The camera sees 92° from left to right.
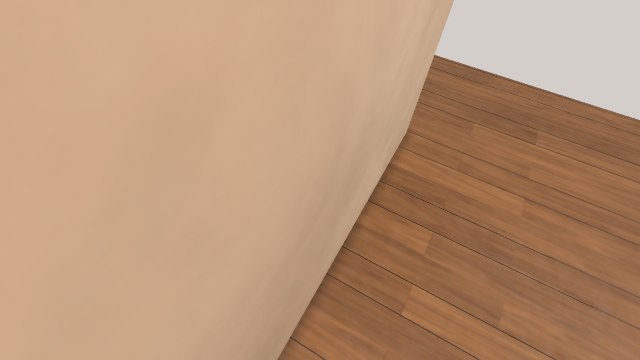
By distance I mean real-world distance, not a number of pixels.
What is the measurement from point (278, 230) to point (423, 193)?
3.374 ft

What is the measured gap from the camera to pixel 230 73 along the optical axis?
211mm

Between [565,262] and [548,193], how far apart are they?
32.3 centimetres

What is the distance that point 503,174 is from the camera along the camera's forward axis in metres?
1.415

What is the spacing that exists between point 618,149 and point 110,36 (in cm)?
210.0

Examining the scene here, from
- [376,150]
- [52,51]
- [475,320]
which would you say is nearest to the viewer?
[52,51]

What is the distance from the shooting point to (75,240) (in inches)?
6.31

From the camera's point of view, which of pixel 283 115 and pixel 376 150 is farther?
pixel 376 150

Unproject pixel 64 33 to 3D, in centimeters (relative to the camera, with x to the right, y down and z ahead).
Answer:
(-9.7, -5.6, 11.8)

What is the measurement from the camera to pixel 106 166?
158mm

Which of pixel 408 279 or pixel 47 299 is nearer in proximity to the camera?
pixel 47 299

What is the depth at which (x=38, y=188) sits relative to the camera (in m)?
0.134

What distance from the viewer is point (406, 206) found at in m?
1.296

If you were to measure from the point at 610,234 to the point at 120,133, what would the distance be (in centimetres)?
169.2

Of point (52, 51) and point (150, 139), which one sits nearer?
point (52, 51)

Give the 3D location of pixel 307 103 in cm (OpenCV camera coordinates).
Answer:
(-1.4, -8.5, 34.4)

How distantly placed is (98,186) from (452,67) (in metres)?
2.086

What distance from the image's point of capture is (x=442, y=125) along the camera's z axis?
159.2 cm

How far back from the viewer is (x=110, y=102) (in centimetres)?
14.6

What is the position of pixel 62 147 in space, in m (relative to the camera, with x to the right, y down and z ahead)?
(-0.112, -0.014, 0.135)

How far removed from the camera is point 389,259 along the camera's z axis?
3.791 ft

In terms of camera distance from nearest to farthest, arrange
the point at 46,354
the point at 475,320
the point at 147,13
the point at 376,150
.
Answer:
1. the point at 147,13
2. the point at 46,354
3. the point at 376,150
4. the point at 475,320
